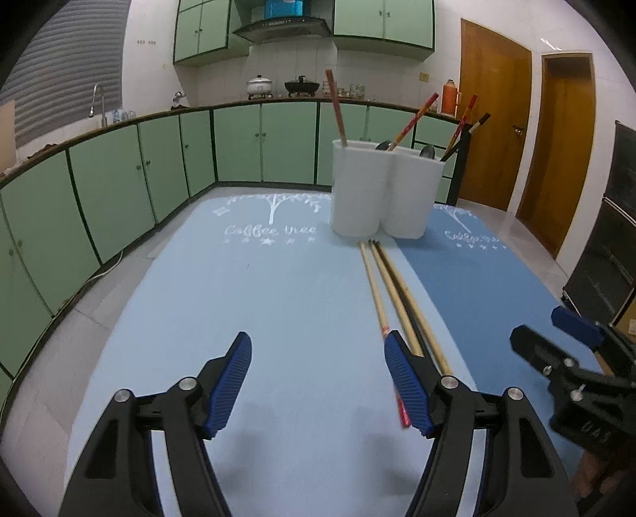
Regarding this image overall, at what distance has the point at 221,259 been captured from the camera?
0.278 meters

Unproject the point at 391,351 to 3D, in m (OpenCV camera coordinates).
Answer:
(0.034, 0.038, 0.106)

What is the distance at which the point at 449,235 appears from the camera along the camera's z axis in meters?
0.357

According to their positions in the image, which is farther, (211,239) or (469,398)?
(211,239)

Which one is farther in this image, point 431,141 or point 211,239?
point 431,141

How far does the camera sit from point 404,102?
1771 mm

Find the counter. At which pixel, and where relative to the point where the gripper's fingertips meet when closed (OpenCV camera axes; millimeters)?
(254, 310), offset (-59, 2, 87)

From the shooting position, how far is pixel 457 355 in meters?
0.181

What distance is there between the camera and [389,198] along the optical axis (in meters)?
0.311

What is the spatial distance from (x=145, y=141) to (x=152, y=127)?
0.388 feet

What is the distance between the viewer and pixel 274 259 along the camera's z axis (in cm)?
28.1

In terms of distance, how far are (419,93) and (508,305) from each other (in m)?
2.338

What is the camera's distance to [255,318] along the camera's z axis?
0.688 feet

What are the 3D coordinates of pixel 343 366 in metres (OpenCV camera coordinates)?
(0.019, 0.073, 0.175)

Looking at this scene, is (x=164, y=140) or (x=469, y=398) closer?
(x=469, y=398)

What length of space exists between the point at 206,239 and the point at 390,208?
259 millimetres

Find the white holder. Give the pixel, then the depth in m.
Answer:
(381, 191), 0.294 m

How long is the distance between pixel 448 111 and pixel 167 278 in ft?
6.962

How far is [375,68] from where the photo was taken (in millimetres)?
1622
